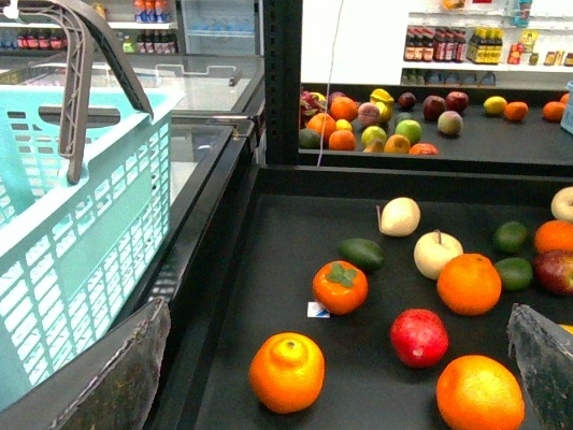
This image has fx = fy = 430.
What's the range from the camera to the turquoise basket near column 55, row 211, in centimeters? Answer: 28.4 cm.
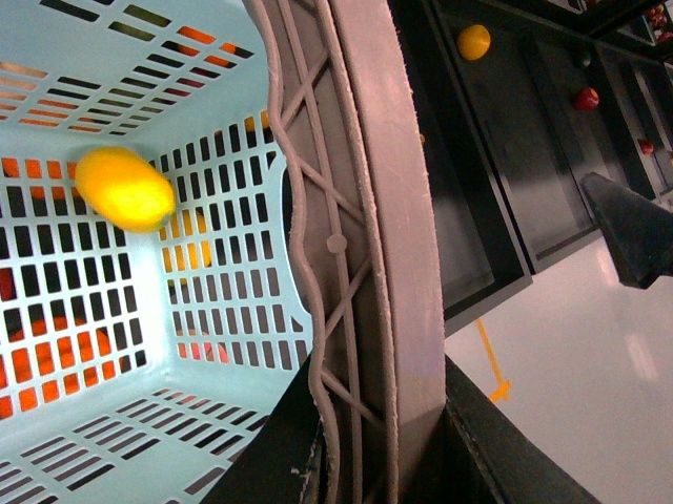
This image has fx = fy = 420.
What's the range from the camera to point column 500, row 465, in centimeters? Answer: 6.1 cm.
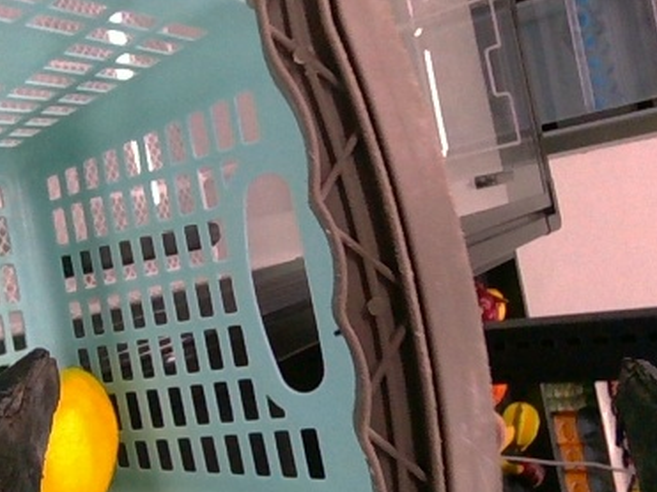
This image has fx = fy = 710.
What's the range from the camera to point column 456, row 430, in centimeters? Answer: 12.0 cm.
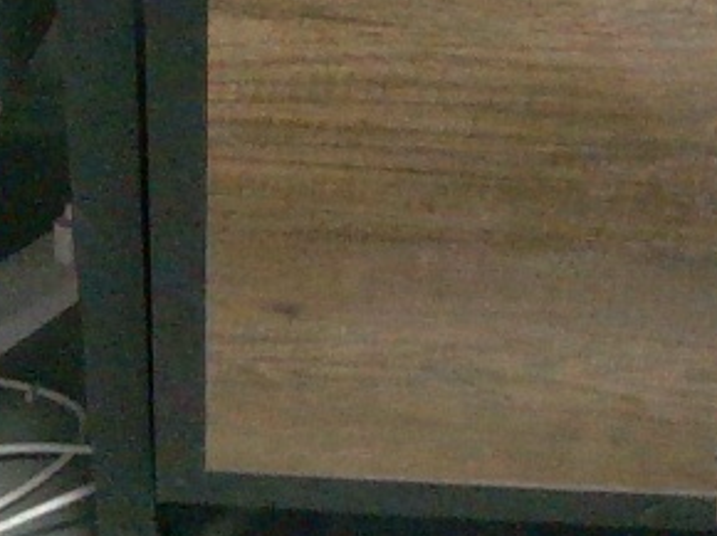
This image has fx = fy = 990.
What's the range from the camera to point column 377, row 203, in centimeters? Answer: 49.6 cm.
